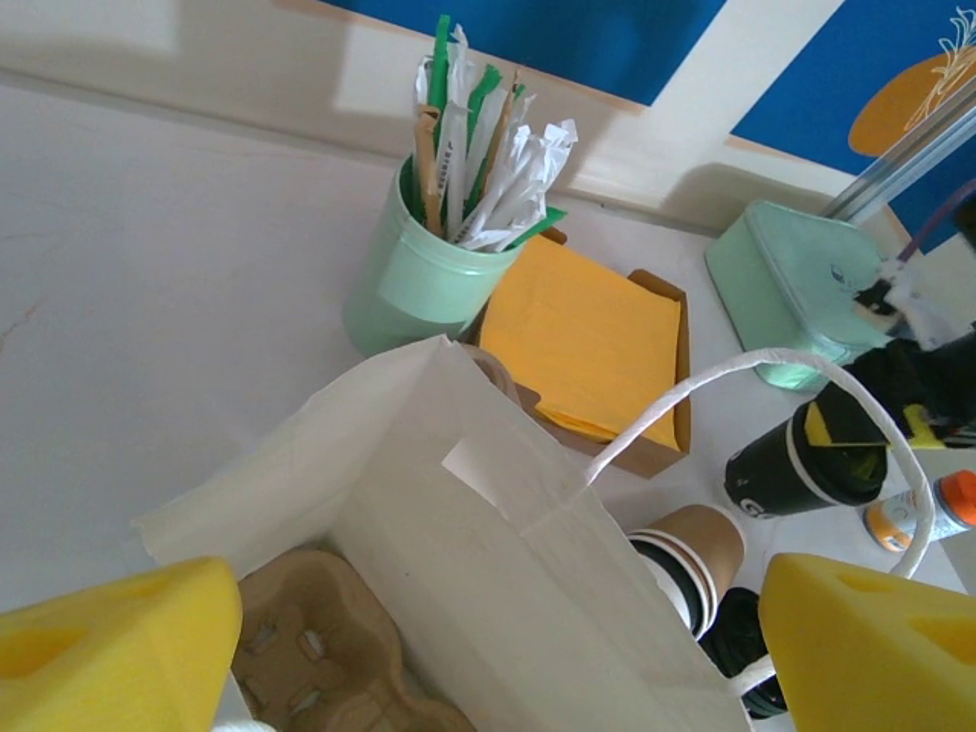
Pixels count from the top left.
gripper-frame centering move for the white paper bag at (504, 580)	Right: 0.4 cm, then down: 12.4 cm.
